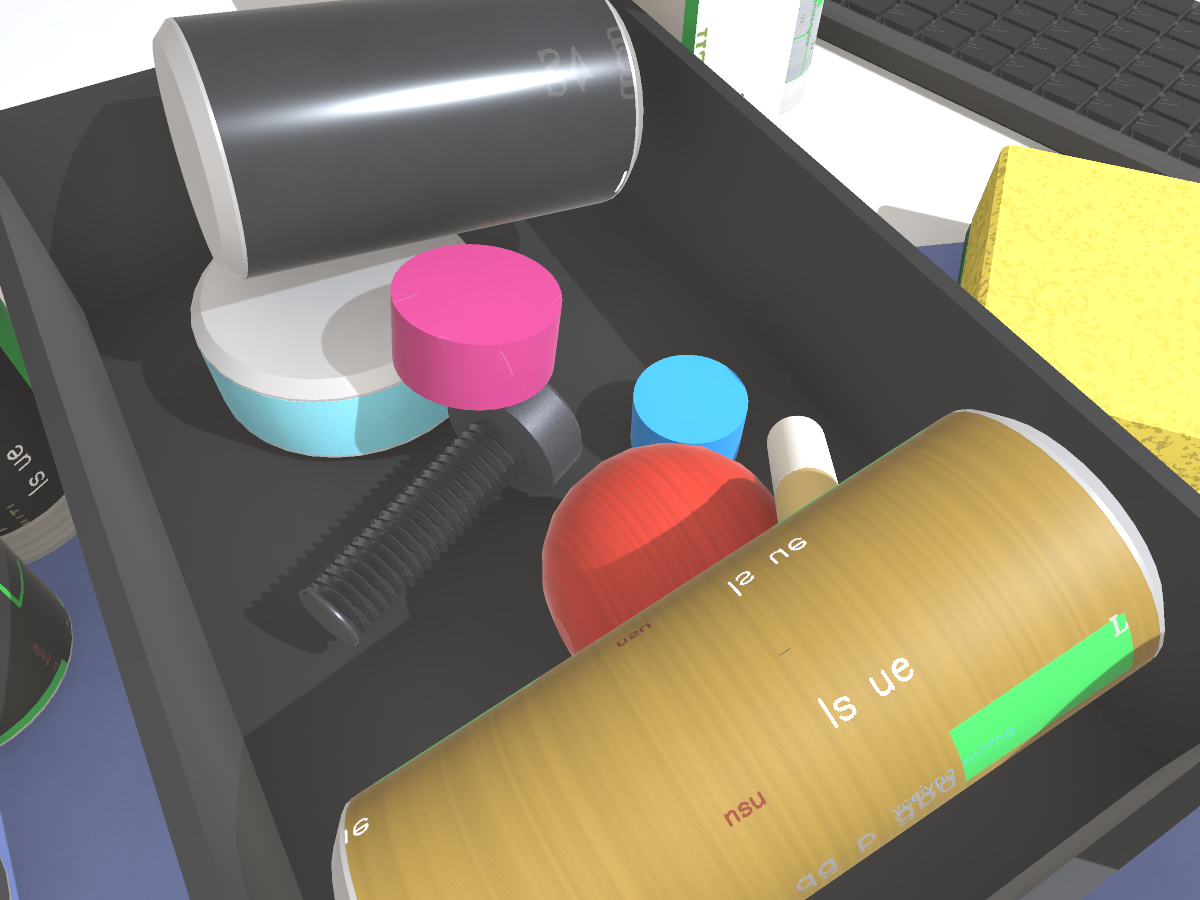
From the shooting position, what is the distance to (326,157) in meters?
0.23

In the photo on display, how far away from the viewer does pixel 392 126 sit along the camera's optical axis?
237 millimetres

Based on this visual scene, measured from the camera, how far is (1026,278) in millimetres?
281

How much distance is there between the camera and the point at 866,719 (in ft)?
0.45

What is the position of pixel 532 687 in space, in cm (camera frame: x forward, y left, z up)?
(15.8, 1.1, -4.0)

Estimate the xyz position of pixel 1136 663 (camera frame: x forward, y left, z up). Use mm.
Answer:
(150, -85, -34)

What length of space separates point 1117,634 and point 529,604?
0.492ft

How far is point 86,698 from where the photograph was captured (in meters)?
0.24

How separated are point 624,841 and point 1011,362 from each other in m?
0.14

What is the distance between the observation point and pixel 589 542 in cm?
20.2

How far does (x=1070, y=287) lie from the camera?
0.28 meters

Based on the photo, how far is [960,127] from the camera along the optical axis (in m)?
0.39

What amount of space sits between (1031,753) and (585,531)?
0.13m

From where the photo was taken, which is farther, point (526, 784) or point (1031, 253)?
point (1031, 253)

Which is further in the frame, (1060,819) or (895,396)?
(895,396)

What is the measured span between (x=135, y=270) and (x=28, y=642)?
0.466 feet

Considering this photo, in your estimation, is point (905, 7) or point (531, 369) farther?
point (905, 7)
